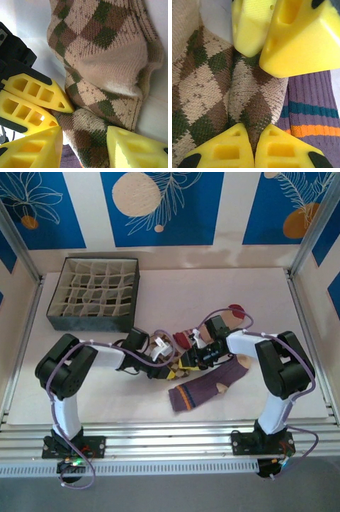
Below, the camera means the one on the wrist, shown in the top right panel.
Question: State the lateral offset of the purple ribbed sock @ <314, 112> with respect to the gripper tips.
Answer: right by 5.7 cm

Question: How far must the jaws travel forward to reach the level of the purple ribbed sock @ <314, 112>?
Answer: 5.4 cm

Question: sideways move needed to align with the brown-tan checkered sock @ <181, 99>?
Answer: left by 3.6 cm

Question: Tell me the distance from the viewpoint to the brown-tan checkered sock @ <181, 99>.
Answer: 8.1 cm

